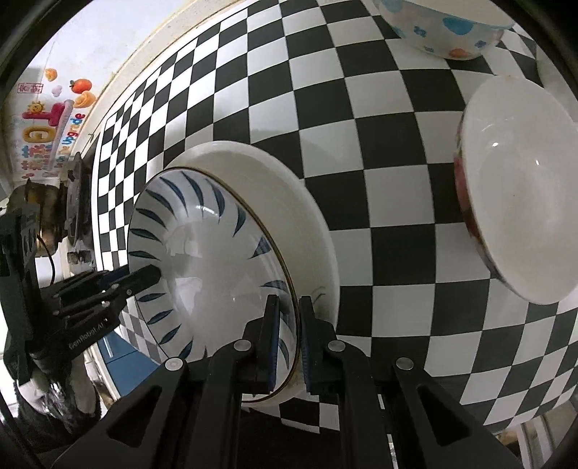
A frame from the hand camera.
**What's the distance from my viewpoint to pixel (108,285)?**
About 15.7 cm from the camera.

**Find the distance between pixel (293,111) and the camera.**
I'd say 15.2 cm.

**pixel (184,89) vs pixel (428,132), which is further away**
Pixel (184,89), I'd say.

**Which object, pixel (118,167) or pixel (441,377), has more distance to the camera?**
My answer is pixel (118,167).

